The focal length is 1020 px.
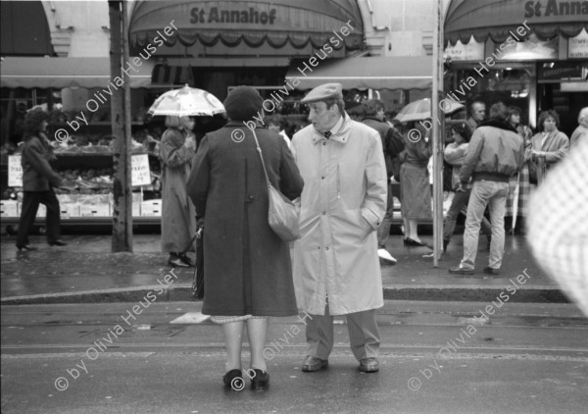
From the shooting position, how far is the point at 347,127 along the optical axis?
6301mm

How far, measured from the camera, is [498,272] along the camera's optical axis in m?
10.8

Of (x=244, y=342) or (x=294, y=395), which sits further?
(x=244, y=342)

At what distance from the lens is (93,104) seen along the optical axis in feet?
54.4

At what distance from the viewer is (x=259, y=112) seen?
19.7ft

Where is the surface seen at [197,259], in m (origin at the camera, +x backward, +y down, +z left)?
(-6.12, 0.32, 0.58)

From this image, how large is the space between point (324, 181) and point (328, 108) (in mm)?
452

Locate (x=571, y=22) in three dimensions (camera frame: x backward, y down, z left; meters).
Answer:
(-15.35, -2.79, -4.19)

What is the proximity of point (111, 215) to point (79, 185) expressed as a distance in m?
0.70

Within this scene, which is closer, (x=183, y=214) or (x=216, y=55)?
(x=183, y=214)

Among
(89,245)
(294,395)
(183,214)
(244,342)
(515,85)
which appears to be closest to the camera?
(294,395)

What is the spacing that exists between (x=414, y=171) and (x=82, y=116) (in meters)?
5.81

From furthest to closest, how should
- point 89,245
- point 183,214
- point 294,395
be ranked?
point 89,245 → point 183,214 → point 294,395

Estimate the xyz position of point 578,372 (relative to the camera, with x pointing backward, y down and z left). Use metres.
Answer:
(-6.32, 1.03, -1.77)

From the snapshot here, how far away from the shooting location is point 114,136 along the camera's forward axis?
40.6 feet

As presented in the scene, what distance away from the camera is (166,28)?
1598 centimetres

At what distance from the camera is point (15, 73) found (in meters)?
15.4

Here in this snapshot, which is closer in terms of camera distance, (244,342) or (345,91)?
(244,342)

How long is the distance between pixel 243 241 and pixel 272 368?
109 centimetres

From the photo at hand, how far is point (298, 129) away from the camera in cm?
1602

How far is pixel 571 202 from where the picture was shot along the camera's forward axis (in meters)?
1.69

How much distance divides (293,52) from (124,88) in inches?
188

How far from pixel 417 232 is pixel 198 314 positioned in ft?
22.4
